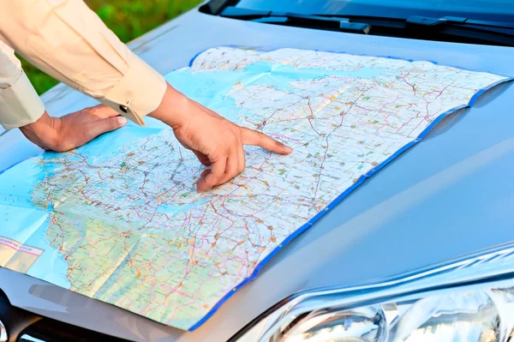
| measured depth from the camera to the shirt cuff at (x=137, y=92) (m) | 1.62 |
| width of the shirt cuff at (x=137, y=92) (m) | 0.08 |
